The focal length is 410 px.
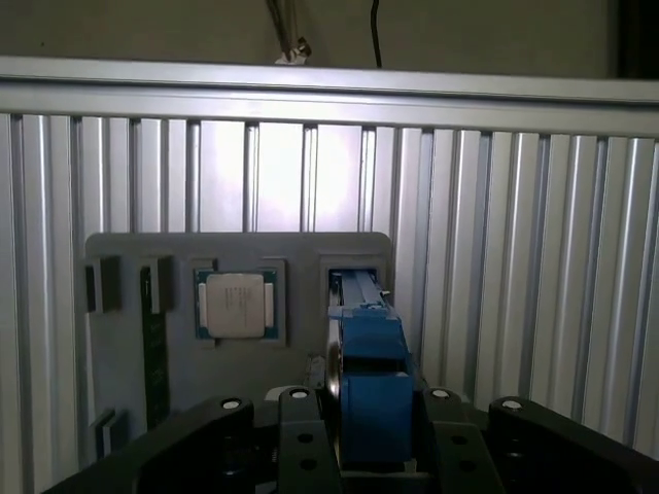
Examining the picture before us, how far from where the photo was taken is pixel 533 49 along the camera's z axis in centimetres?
103.9

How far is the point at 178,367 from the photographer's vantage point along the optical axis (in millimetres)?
280

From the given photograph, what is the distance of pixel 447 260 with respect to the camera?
0.925 ft

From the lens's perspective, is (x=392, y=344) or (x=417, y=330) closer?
(x=392, y=344)

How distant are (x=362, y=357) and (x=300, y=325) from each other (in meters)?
0.154

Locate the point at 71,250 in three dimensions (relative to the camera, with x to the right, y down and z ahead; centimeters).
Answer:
(-17.9, -0.1, 27.9)

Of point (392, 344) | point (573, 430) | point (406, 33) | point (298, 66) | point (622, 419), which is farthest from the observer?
point (406, 33)

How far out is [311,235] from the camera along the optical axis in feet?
0.894

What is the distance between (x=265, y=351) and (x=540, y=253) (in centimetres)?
20.2

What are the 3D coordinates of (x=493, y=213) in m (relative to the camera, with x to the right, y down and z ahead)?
(0.112, -0.026, 0.279)

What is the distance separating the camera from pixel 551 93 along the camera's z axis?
10.67 inches

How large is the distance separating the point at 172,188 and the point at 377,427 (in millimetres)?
221

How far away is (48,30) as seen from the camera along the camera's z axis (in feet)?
3.373

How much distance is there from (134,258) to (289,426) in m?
0.215

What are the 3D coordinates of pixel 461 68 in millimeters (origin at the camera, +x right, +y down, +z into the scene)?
(337, -470, 1035)

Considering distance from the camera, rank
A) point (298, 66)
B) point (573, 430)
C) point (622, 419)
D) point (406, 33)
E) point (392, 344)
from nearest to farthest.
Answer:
point (573, 430), point (392, 344), point (298, 66), point (622, 419), point (406, 33)

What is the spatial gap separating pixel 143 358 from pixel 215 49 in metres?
0.981

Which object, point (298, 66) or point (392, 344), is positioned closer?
point (392, 344)

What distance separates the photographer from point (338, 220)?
27.8 cm

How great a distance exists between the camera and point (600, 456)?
8.6cm

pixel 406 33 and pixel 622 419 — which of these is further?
pixel 406 33

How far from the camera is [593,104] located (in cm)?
27.5

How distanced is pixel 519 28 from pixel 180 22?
86.6 centimetres
